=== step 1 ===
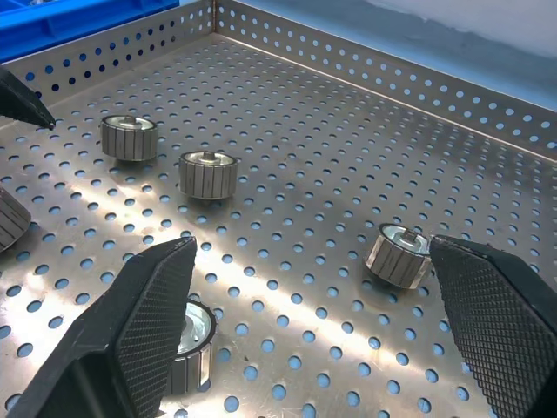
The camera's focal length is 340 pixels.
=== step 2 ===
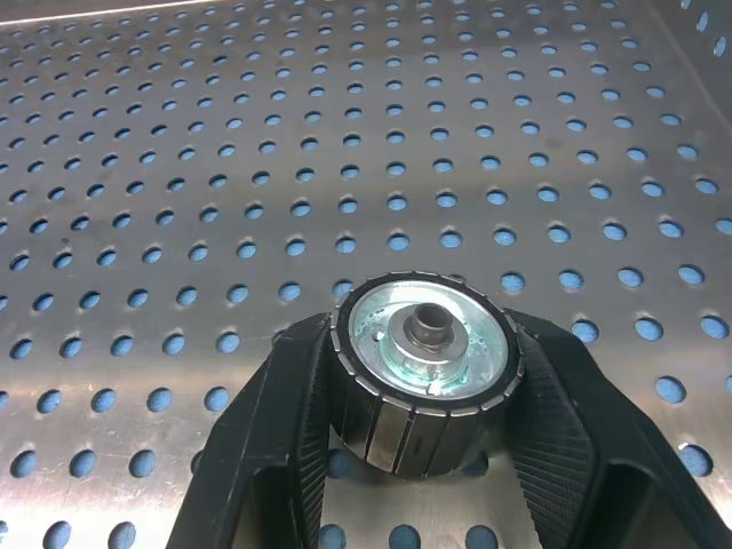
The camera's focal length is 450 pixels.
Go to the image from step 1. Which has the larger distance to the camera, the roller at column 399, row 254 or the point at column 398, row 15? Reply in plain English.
Farther: the point at column 398, row 15
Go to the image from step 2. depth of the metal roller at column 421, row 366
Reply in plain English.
Estimated at 3.1 inches.
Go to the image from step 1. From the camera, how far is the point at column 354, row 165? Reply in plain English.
I'd estimate 12.0 inches.
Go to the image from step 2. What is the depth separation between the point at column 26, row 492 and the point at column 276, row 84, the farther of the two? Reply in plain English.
3.6 inches.
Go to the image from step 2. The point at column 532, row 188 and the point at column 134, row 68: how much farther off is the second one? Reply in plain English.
It's 2.6 inches deeper.
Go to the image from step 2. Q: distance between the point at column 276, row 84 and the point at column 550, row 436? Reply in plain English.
Estimated: 7.2 inches.
